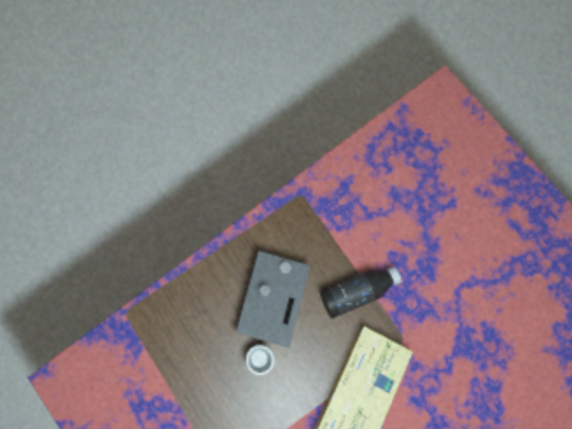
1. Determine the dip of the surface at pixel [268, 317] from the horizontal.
0 deg
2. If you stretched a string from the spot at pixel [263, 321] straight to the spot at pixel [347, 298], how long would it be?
151 mm
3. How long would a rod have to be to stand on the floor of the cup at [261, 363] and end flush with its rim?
39 mm
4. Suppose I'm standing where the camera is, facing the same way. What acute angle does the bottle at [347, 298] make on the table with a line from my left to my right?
23 deg
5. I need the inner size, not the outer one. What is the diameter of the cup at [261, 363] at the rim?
41 mm
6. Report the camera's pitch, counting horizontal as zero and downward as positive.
79 deg
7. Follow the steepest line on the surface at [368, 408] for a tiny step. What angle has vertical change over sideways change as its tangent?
0 deg
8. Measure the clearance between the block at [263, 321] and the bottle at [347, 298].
28 mm
